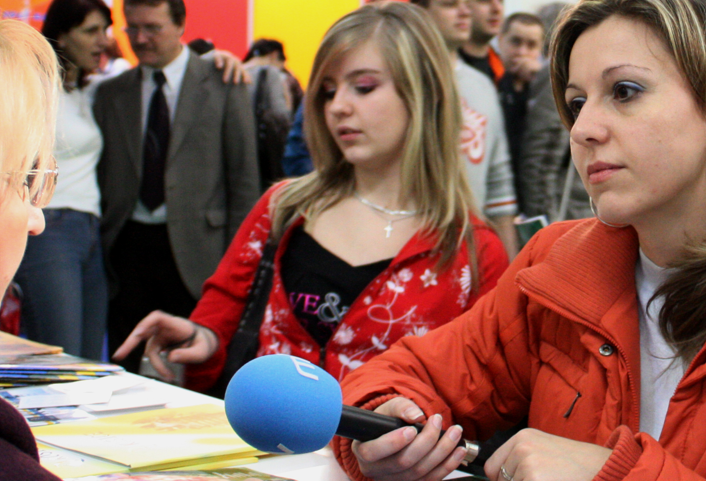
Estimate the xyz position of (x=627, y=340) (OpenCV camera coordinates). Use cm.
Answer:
(40, 14, 150)

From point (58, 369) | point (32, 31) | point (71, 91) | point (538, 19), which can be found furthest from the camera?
point (538, 19)

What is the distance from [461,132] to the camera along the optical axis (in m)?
2.57

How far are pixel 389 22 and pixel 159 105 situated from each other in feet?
6.59

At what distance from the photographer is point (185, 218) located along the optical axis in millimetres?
4044

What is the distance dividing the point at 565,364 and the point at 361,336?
0.65 meters

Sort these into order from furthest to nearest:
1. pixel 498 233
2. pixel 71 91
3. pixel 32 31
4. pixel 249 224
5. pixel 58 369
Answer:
pixel 71 91 > pixel 498 233 > pixel 249 224 > pixel 58 369 > pixel 32 31

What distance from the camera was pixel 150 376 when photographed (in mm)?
2284

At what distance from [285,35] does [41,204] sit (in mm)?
10525

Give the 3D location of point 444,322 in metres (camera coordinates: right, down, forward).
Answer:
(0.19, 0.17, 2.19)

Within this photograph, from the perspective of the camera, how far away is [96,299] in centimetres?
404

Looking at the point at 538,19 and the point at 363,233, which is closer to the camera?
the point at 363,233

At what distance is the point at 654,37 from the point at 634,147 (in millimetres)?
164

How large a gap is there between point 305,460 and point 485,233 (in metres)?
0.93

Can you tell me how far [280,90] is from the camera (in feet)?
14.8

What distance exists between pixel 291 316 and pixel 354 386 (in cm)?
68

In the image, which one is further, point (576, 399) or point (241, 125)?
point (241, 125)

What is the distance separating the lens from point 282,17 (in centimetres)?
1127

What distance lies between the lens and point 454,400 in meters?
1.70

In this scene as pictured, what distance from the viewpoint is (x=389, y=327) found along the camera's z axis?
2.16 m

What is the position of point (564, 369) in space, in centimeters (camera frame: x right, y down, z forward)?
(32, 20, 159)

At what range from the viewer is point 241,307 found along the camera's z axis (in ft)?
7.98
